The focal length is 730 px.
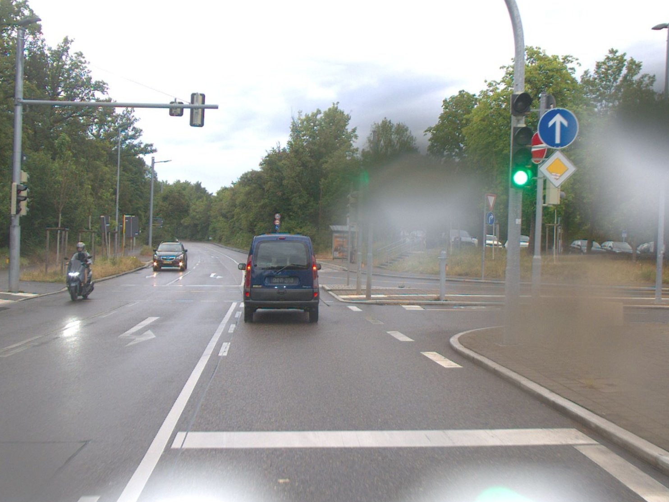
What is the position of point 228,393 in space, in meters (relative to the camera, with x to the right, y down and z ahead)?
(-1.14, 1.45, 7.82)

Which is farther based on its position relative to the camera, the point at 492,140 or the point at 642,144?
the point at 492,140

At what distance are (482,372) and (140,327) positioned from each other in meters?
7.56

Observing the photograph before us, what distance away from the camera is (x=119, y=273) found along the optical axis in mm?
34753

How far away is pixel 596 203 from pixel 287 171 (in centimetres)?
3870

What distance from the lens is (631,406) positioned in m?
6.58

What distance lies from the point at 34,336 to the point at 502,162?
3089 cm

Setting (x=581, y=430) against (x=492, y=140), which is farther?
(x=492, y=140)

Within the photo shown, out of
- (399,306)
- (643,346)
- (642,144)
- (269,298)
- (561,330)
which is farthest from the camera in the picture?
(642,144)

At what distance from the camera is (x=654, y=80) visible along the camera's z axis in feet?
133

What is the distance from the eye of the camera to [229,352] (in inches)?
426

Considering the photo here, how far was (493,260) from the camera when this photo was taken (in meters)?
36.5

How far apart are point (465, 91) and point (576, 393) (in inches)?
1813

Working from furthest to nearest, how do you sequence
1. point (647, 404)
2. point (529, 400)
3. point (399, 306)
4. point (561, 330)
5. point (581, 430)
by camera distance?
point (399, 306) → point (561, 330) → point (529, 400) → point (647, 404) → point (581, 430)

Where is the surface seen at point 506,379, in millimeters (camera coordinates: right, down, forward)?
(2049, 1460, 8677)

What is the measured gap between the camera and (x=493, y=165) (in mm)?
42284

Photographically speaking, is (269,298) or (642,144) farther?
(642,144)

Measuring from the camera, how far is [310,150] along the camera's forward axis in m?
79.0

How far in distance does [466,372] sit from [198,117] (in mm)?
16364

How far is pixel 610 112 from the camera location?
34117mm

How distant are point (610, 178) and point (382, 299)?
2546cm

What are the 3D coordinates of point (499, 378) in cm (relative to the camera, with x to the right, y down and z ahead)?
(198, 145, 872)

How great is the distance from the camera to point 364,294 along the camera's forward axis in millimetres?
23035
